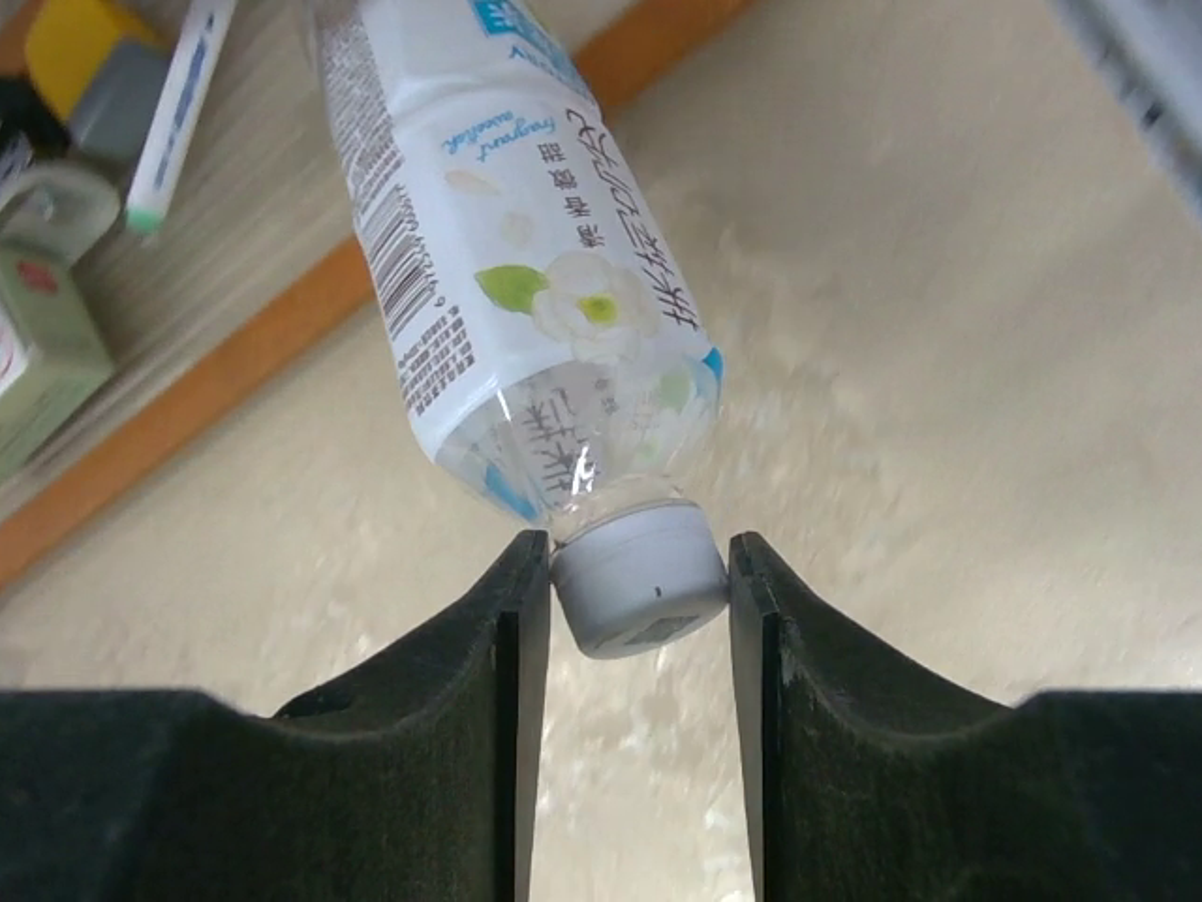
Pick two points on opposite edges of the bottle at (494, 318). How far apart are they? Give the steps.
Actual size ≈ 5.6 cm
Edges: (396, 367), (662, 235)
Size in the image = √((662 - 396)² + (367 - 235)²) = 297 px
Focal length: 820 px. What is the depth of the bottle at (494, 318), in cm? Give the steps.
Distance from the camera = focal length × actual size / size in the image = 820 × 5.6 / 297 = 15.5 cm
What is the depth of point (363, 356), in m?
0.30
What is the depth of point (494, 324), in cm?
13.8
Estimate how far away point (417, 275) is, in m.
0.15
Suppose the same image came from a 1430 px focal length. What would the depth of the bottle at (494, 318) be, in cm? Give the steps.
Distance from the camera = focal length × actual size / size in the image = 1430 × 5.6 / 297 = 27.0 cm
